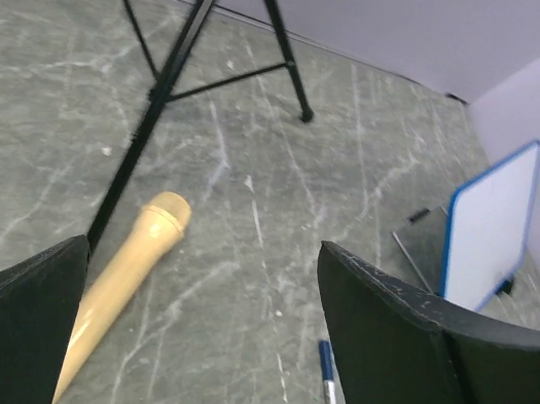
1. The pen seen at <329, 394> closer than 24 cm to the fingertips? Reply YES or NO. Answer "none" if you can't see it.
NO.
